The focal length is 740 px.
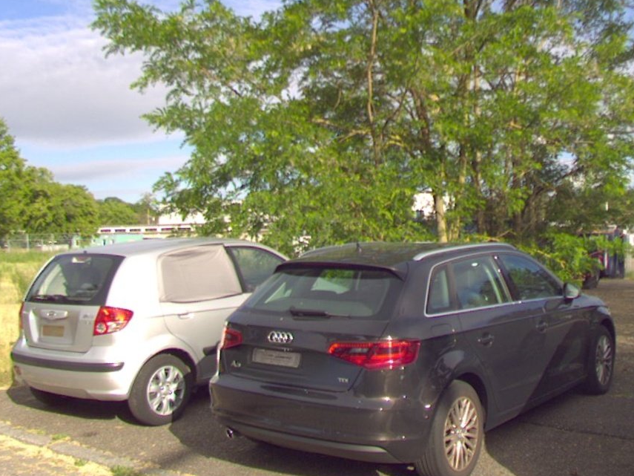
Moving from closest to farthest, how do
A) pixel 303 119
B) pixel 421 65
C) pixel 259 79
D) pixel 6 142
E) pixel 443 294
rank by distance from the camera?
pixel 443 294, pixel 421 65, pixel 303 119, pixel 259 79, pixel 6 142

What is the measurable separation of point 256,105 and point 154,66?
1.99 metres

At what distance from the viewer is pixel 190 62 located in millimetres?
10335

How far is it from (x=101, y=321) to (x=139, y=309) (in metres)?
0.31

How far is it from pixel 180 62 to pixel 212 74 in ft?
2.93

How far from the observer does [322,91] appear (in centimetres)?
1210

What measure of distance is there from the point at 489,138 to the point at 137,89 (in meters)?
5.20

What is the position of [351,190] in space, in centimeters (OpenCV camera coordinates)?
(46, -59, 946)

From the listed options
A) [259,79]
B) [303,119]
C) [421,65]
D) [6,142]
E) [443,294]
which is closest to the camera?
[443,294]

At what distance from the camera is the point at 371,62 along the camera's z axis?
35.4ft

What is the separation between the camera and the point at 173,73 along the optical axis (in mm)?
11364

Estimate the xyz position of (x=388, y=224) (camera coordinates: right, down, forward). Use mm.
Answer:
(976, -178, 9815)

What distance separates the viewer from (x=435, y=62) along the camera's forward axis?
901cm

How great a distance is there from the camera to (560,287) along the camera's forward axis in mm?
5991

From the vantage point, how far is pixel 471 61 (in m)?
10.8

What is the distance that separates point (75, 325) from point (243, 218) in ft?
16.6

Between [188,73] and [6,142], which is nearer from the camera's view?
[188,73]

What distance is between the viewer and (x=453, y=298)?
15.3 feet

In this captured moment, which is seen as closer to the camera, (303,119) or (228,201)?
(303,119)

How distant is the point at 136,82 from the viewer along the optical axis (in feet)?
33.8

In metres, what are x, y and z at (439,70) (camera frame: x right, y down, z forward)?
(1.68, -2.23, 10.01)

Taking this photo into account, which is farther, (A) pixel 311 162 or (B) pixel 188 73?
(B) pixel 188 73

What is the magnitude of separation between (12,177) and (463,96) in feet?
179
